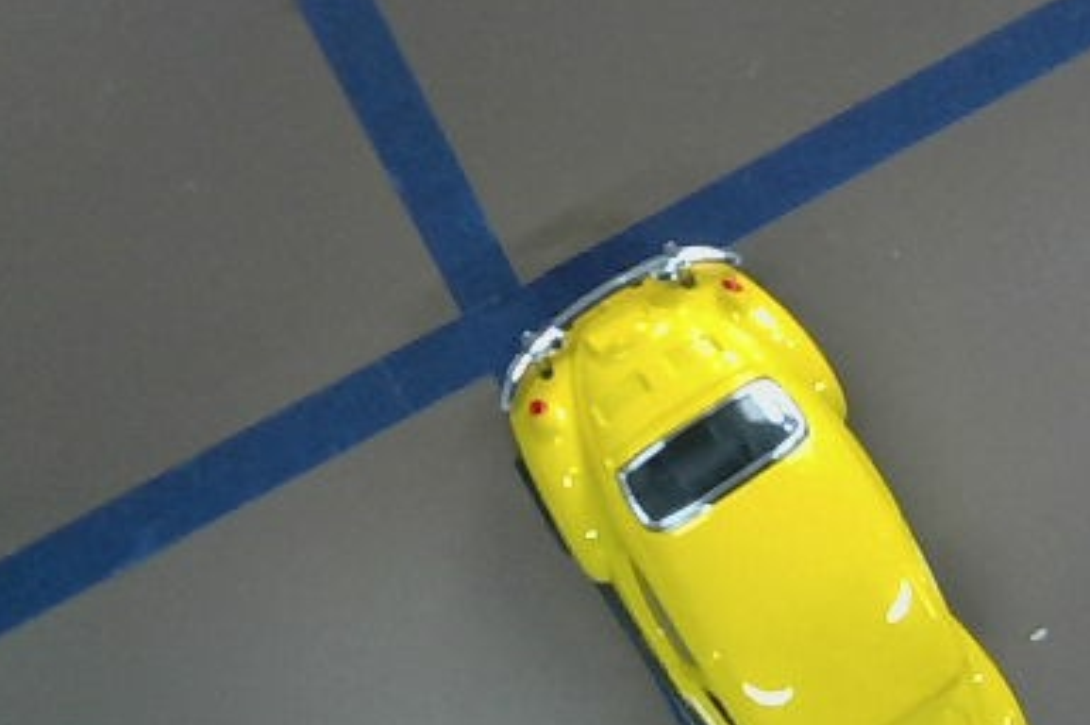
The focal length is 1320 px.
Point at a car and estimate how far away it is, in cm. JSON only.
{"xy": [692, 460], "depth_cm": 17.7}
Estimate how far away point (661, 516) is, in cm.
17.6
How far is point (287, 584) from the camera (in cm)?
19.9
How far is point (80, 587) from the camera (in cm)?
19.2
